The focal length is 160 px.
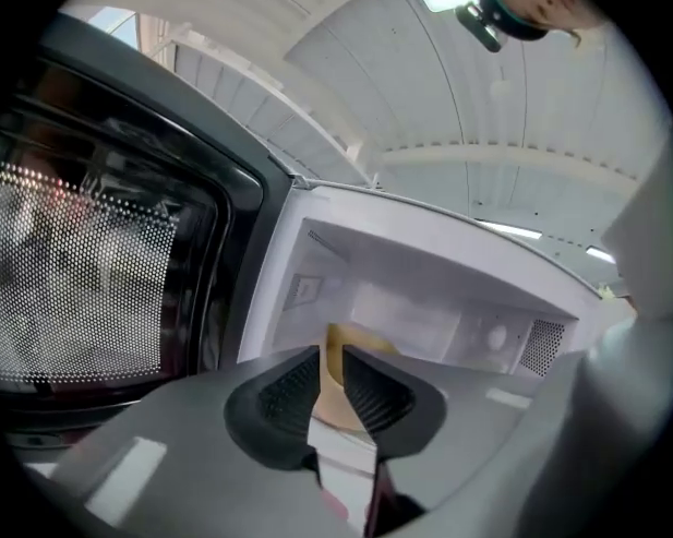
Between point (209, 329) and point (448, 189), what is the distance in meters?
3.450

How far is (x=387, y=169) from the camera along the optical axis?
2.509 m

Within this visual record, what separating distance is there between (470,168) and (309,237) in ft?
9.464

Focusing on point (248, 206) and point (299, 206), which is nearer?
point (248, 206)

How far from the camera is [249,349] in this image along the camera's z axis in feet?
0.415

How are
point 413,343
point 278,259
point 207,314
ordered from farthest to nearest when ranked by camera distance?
point 413,343, point 278,259, point 207,314

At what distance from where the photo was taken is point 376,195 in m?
0.115

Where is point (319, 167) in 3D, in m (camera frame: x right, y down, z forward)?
(-0.174, -1.026, 1.502)

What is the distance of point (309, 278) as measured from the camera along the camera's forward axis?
25.8 centimetres

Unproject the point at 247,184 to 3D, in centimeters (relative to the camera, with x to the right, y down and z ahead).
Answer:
(-5.5, -5.2, 8.8)

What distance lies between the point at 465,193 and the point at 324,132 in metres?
2.694

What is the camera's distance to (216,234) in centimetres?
8.6

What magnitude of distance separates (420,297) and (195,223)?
393mm

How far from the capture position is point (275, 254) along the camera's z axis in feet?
0.413

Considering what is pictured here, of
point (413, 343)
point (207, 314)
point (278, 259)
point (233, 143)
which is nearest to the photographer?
point (233, 143)

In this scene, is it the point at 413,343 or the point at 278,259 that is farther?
the point at 413,343

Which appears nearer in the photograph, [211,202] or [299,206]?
[211,202]

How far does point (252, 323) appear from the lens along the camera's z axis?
126mm

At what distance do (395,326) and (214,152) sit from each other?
412mm

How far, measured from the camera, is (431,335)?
1.093 ft

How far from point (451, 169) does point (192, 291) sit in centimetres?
302.7

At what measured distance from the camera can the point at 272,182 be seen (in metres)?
0.102

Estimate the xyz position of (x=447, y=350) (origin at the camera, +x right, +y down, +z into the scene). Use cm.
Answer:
(25.1, 18.5, 30.9)
